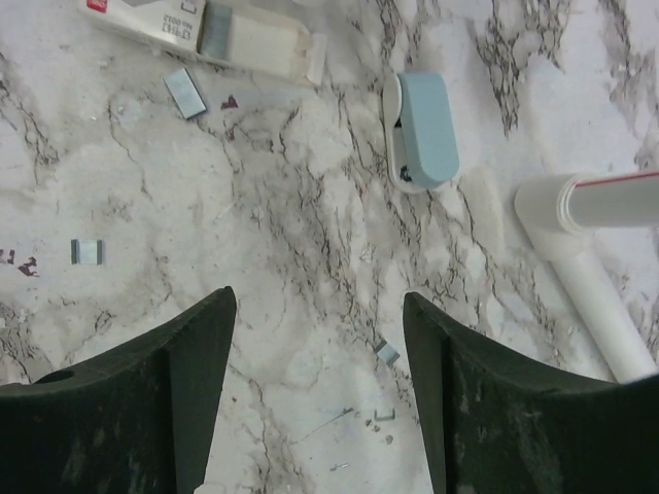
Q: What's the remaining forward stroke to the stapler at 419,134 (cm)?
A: 9.5 cm
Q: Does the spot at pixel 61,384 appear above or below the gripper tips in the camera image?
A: below
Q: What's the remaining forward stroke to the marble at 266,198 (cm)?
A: 8.9 cm
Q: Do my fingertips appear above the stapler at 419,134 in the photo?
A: no
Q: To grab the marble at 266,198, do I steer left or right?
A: left
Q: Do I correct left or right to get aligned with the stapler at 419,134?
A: right
